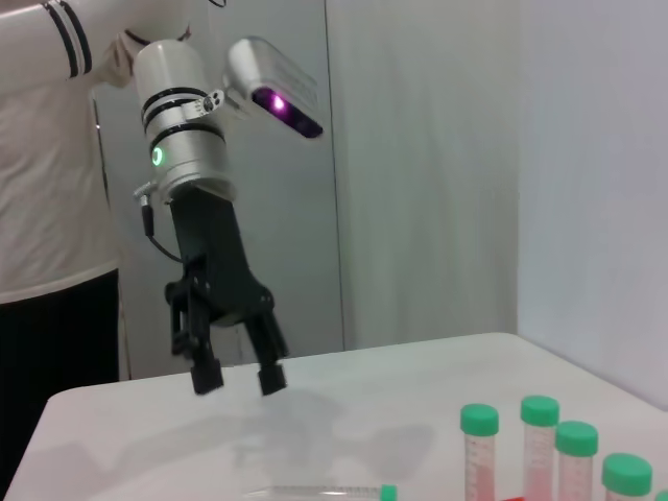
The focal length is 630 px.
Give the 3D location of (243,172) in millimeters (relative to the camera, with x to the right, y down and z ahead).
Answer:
(-335, -273, 2171)

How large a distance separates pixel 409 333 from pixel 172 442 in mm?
1021

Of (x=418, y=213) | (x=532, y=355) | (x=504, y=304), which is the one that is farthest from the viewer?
(x=418, y=213)

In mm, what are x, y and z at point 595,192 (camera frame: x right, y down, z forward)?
(297, -70, 744)

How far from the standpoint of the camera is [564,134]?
786 mm

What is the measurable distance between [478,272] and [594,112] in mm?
504

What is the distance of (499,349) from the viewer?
0.890 metres

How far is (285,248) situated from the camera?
2.224m

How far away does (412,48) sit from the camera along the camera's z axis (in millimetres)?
1358

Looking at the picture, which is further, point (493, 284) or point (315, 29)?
point (315, 29)

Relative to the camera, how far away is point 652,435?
0.629m

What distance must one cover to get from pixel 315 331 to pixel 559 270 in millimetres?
1517

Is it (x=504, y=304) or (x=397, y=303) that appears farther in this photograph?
(x=397, y=303)

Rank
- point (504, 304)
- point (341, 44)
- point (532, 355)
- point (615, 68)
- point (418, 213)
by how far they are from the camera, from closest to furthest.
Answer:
point (615, 68)
point (532, 355)
point (504, 304)
point (418, 213)
point (341, 44)

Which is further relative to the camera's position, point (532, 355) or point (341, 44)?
point (341, 44)

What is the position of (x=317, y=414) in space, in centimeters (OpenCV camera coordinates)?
(-2.5, 17.7, 68.8)

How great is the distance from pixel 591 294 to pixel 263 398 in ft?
1.357

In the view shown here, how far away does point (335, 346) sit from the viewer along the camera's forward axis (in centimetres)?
229.1

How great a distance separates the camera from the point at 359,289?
2.002 metres

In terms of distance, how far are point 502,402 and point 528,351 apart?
7.22 inches

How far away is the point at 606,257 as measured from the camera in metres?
0.741

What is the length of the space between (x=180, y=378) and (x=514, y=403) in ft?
1.332

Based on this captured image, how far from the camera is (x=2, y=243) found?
42.56 inches
